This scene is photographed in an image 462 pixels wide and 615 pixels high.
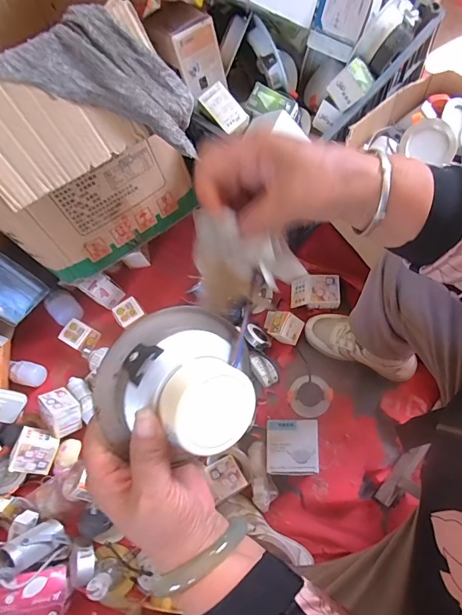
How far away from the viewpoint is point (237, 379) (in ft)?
0.83

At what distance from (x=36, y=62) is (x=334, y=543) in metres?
0.89

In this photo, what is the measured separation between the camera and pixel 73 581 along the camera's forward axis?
71.6 cm

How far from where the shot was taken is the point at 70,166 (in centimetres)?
59.9

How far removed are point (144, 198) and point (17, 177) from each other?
23.0cm

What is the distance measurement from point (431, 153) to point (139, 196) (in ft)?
1.79

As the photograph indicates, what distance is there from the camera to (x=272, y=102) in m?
0.73

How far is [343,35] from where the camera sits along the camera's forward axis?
71.2cm

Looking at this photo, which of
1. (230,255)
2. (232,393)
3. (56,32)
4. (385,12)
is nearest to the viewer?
(232,393)

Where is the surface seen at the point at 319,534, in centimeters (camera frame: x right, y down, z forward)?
(17.9, 44.7, 69.2)

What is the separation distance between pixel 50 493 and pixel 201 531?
2.117 ft

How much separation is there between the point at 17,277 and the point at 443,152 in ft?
2.75

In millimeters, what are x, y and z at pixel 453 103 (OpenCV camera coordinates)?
(421, -372, 695)

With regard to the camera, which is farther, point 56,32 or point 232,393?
point 56,32

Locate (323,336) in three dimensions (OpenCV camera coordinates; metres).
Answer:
(0.205, 0.067, 0.787)

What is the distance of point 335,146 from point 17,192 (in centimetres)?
46.7

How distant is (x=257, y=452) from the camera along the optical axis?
72.9 cm

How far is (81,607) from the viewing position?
0.71 m

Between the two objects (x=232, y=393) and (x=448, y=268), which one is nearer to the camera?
(x=232, y=393)

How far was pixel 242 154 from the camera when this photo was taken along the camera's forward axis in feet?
0.87

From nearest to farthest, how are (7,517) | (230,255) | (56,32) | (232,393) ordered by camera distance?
(232,393) < (230,255) < (56,32) < (7,517)

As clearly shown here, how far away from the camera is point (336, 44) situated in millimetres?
732

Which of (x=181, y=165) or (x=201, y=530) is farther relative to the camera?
(x=181, y=165)
